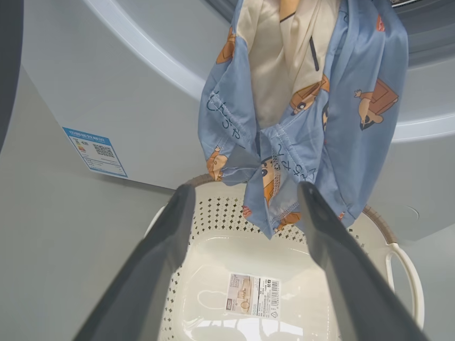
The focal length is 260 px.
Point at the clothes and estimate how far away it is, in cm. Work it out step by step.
Pixel: (354, 117)
Edges: (214, 63), (395, 125)
Size in the image = √((395 - 214)² + (125 - 63)²) = 191 px
Actual size ≈ 16.6 cm
Distance from the camera = focal length × actual size / size in the image = 260 × 16.6 / 191 = 22.6 cm
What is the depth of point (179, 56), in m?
0.248
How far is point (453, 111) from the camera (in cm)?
24.6
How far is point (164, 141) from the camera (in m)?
0.334
